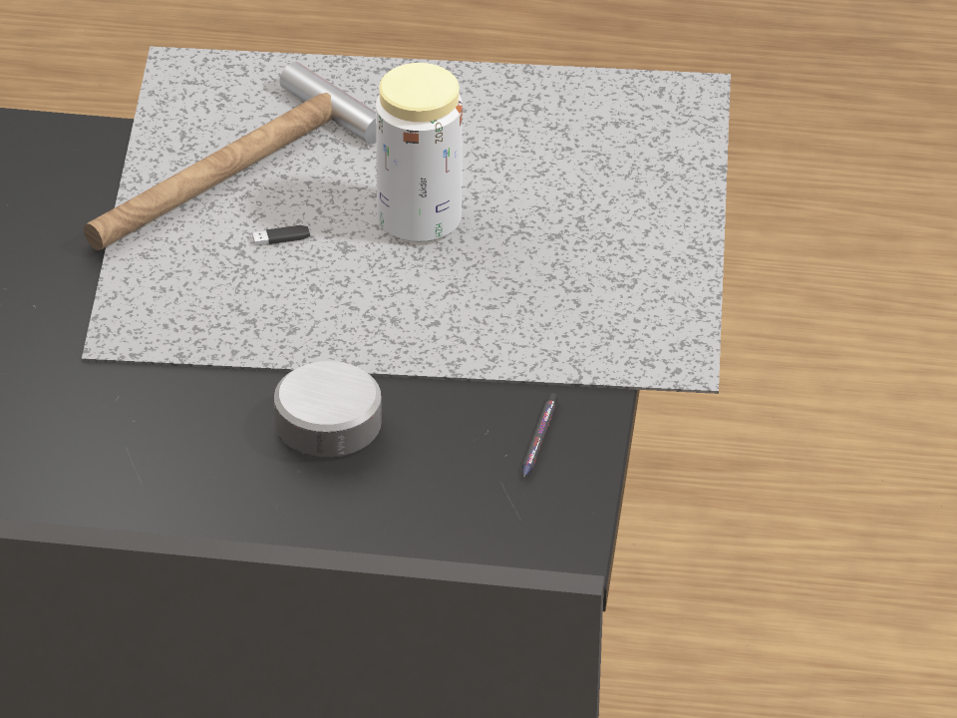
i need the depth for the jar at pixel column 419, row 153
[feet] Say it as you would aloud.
eleven feet

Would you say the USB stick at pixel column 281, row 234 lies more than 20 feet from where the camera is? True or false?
false

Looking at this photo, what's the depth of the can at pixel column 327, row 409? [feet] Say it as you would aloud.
eleven feet

